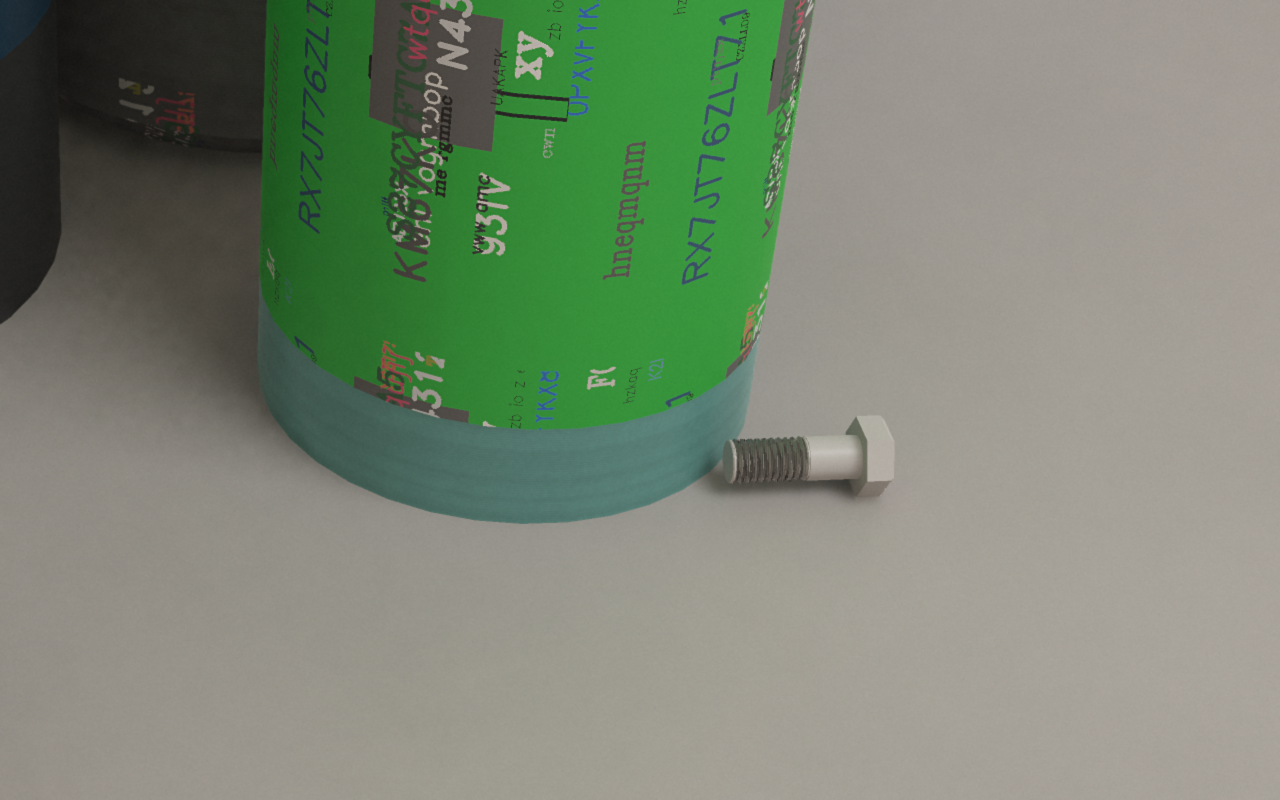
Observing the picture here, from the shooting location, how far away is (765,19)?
0.995 feet

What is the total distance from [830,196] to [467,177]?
0.382 ft

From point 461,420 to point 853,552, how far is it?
0.05 m

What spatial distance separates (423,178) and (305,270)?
0.03 meters

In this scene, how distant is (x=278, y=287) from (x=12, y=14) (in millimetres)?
49

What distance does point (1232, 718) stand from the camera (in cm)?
31.5

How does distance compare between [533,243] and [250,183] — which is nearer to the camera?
[533,243]

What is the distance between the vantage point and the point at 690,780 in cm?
29.6

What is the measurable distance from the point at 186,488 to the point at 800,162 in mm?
129

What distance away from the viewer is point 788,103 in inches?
12.57

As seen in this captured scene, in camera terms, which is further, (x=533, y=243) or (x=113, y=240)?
(x=113, y=240)

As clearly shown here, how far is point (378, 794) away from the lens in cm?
28.9

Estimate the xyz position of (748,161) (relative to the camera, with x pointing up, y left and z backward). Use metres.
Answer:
(0.029, -0.013, -0.315)

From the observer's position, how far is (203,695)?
29.9 cm

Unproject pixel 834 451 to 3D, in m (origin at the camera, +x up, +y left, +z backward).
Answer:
(-0.007, -0.025, -0.339)

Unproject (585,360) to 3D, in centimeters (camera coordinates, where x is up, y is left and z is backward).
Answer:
(0.5, 0.7, -31.8)

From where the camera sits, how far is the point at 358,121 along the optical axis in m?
0.30

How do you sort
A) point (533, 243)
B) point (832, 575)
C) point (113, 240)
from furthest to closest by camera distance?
point (113, 240), point (832, 575), point (533, 243)

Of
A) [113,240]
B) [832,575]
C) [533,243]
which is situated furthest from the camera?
[113,240]

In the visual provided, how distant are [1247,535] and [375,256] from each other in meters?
0.12

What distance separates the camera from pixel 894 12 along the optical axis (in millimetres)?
463

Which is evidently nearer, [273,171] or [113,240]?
[273,171]

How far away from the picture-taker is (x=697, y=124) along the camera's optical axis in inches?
11.98
